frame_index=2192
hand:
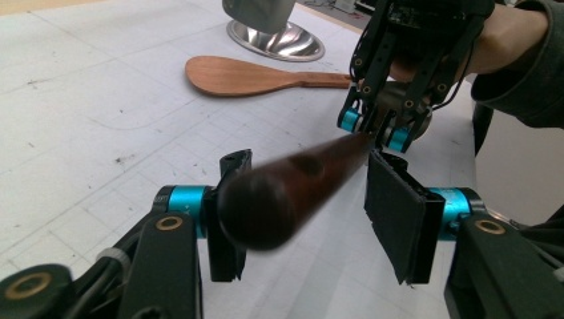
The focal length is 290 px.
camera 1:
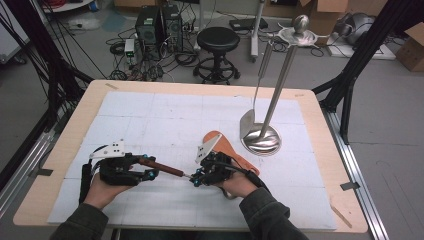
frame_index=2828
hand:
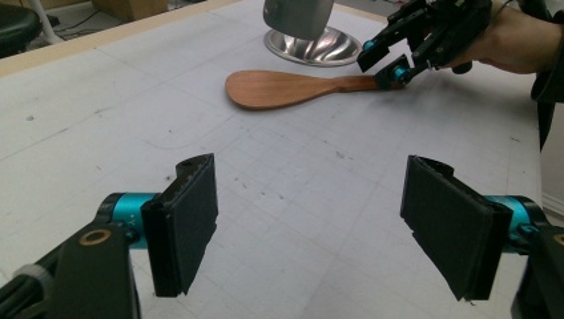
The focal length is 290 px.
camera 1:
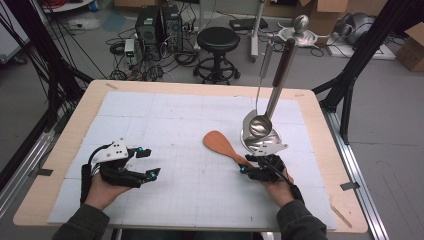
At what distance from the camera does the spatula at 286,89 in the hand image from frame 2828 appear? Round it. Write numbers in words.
Thirty-two centimetres
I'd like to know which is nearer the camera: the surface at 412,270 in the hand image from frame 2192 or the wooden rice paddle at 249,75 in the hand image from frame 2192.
The surface at 412,270 in the hand image from frame 2192
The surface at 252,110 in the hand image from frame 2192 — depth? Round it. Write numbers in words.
Twenty-eight centimetres
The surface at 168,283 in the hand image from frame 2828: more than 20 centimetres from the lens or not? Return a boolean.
False
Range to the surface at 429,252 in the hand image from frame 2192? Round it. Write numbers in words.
Seven centimetres
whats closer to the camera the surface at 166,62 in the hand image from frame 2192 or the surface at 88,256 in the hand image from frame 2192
The surface at 88,256 in the hand image from frame 2192
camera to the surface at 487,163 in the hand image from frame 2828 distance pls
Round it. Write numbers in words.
Twenty-seven centimetres
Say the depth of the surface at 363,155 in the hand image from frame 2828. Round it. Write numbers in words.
Twenty-seven centimetres
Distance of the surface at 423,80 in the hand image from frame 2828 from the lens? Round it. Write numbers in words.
Thirty-eight centimetres
